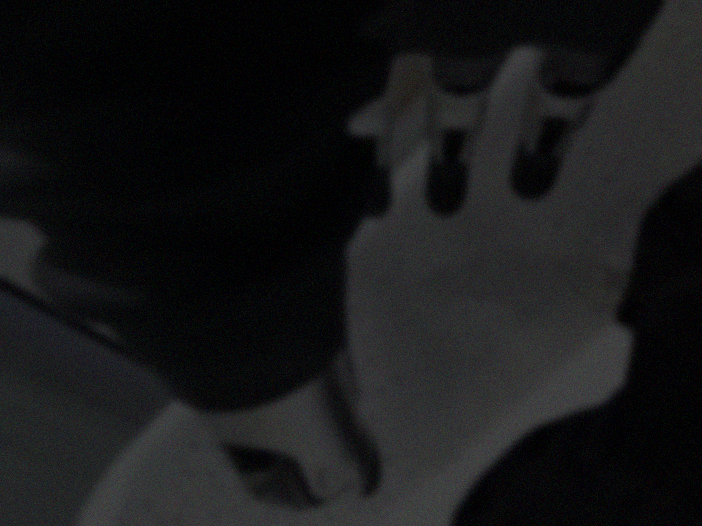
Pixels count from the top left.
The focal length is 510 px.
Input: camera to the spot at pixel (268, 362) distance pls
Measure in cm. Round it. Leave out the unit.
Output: 7
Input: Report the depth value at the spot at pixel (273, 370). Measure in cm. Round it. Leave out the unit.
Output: 7
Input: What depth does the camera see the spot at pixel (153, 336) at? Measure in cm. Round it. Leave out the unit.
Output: 6
